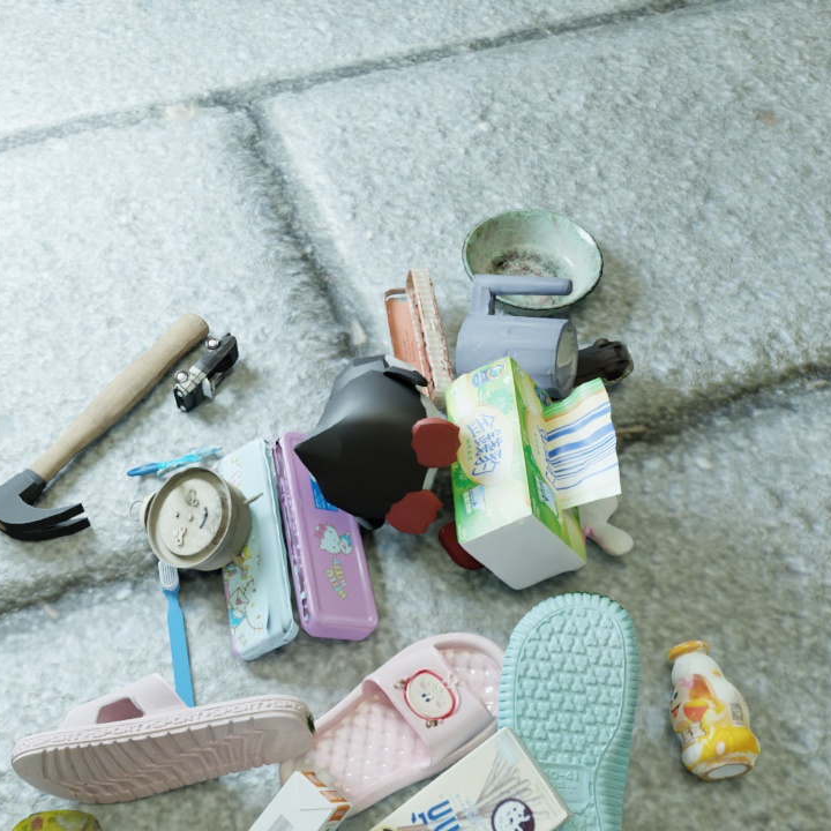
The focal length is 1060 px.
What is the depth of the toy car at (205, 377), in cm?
110.3
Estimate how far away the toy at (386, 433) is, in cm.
100.2
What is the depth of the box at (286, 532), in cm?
98.3
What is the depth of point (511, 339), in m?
1.03
